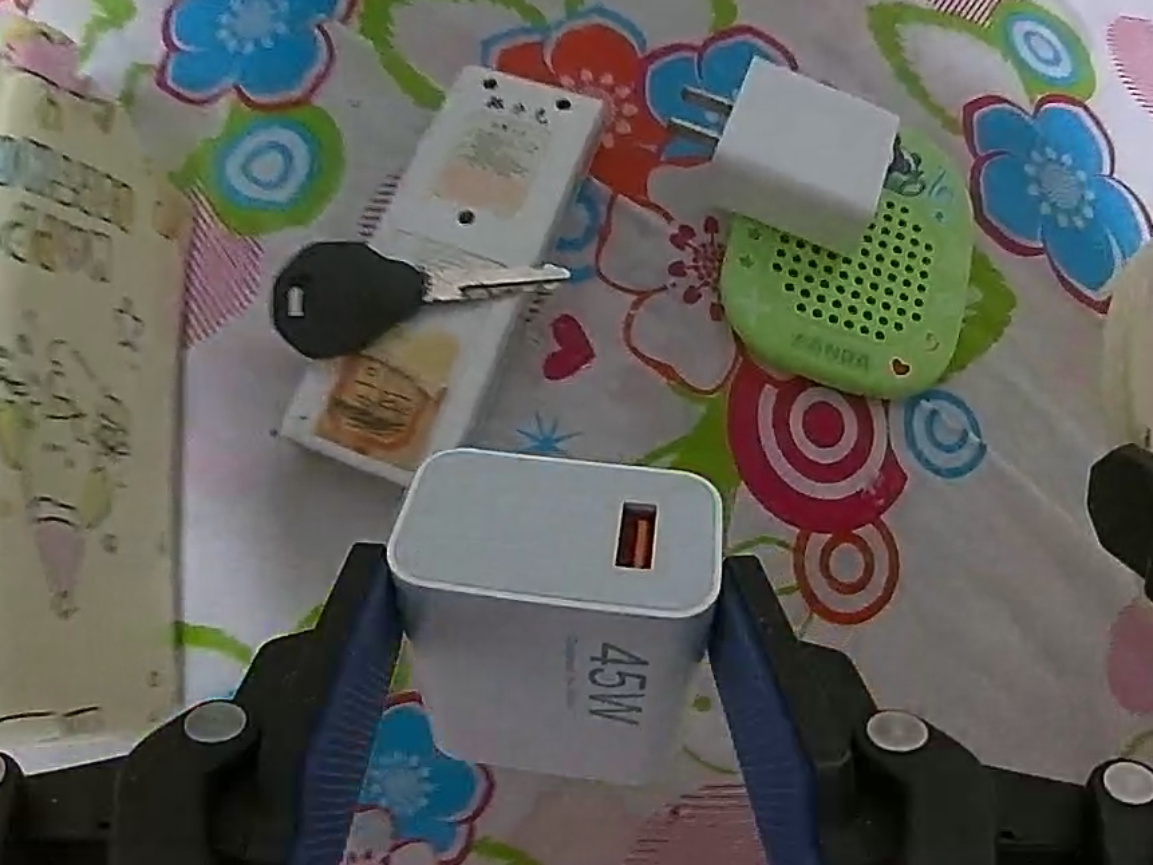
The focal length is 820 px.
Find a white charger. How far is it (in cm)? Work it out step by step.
Location: (557, 591)
Endpoints: (397, 598), (707, 633)
Apparent size = sqrt((707 - 397)^2 + (633 - 598)^2) = 312 px
True size: about 4.2 cm
Distance from the camera = focal length * true size / apparent size = 820 * 4.2 / 312 = 11.0 cm
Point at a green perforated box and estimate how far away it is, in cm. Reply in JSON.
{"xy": [871, 319], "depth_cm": 21.8}
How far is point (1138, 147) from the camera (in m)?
0.25
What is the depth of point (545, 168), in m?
0.22
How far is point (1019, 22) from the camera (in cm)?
26.7
